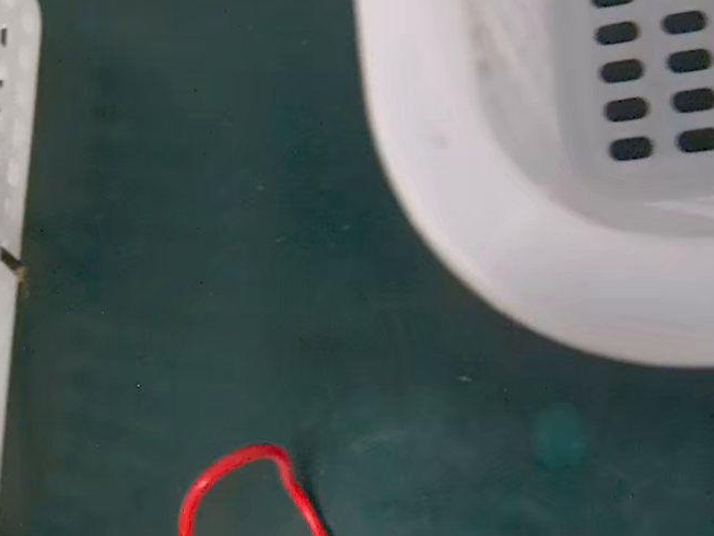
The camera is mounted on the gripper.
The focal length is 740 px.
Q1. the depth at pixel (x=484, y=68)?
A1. Around 10.0 cm.

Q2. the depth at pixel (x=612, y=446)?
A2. Around 18.6 cm.

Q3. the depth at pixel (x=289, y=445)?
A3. Around 19.8 cm.

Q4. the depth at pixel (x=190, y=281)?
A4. Around 20.7 cm.

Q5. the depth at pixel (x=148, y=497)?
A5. Around 20.1 cm.

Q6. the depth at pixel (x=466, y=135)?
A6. Around 9.4 cm.

